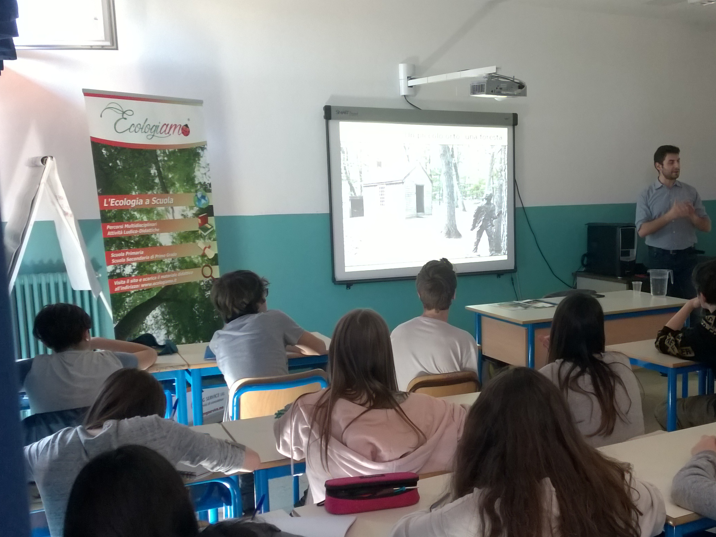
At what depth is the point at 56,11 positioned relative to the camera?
3.84 metres

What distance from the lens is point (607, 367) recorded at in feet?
6.76

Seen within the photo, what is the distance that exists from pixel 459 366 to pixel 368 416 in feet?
3.53

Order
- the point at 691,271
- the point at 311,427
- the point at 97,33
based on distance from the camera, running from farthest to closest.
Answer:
the point at 691,271 → the point at 97,33 → the point at 311,427

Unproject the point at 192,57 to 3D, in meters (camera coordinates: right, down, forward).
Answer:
(-1.17, -1.49, 4.49)

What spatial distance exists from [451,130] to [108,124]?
2773 mm

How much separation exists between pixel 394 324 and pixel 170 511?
14.5 feet

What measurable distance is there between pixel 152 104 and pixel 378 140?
1809 millimetres

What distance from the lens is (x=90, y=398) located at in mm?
2420

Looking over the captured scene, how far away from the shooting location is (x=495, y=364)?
15.1 feet

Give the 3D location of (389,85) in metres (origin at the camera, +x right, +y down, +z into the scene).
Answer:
(0.26, -1.49, 5.10)

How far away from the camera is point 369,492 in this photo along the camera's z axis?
5.04 ft

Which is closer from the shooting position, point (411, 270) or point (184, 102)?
point (184, 102)

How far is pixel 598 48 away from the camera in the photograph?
230 inches

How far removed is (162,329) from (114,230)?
0.71m

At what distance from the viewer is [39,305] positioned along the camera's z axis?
13.5 feet

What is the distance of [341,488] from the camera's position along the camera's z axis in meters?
1.52

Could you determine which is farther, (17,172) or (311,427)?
(17,172)

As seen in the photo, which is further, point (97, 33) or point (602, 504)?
point (97, 33)

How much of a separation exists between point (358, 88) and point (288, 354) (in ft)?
8.22

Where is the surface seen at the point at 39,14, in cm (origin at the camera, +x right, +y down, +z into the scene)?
(-191, -152, 382)

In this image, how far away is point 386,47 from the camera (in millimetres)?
5058

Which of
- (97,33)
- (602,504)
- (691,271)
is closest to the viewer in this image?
(602,504)
